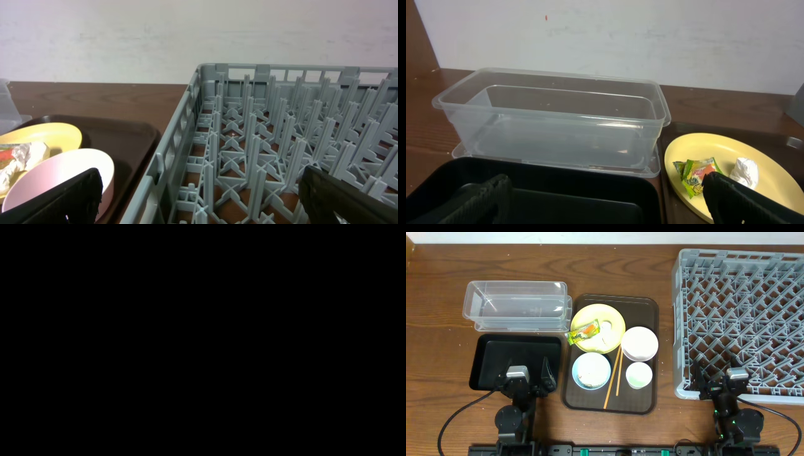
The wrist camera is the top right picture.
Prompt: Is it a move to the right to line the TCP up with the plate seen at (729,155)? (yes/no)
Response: Yes

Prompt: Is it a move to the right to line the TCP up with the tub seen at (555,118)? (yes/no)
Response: No

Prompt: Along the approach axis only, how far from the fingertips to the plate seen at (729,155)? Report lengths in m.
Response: The plate seen at (729,155): 0.209 meters.

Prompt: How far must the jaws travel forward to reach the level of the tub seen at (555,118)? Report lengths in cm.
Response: 16.2 centimeters.

